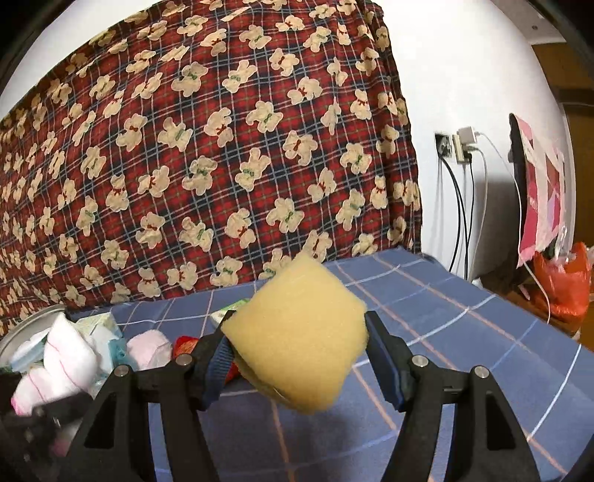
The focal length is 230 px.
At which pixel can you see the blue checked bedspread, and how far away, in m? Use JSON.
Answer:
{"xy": [464, 334], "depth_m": 0.212}

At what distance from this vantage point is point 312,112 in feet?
1.322

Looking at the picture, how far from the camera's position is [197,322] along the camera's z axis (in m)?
0.341

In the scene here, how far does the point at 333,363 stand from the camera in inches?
3.48

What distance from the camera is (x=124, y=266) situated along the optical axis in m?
0.391

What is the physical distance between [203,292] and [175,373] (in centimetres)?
42.2

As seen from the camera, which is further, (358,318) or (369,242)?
(369,242)

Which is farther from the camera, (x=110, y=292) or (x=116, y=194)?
(x=110, y=292)

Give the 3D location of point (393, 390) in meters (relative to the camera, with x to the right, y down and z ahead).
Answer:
(0.033, 0.048, 0.065)

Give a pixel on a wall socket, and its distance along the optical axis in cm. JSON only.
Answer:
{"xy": [457, 144], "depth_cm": 51.5}

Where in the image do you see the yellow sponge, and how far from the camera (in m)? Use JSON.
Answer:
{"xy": [297, 330], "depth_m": 0.091}

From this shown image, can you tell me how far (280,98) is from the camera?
392mm

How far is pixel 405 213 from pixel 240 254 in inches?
15.23

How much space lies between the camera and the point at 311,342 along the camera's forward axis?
0.295ft

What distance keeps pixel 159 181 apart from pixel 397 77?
1.902ft

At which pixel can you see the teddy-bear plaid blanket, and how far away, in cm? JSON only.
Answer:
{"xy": [207, 148], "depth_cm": 37.9}

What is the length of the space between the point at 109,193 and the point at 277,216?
1.211 ft

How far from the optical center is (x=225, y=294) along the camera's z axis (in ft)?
1.428

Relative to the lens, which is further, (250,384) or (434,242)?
(434,242)

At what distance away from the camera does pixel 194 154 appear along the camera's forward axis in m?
0.374

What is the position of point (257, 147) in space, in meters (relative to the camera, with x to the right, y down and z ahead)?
(-0.083, -0.215, 0.414)
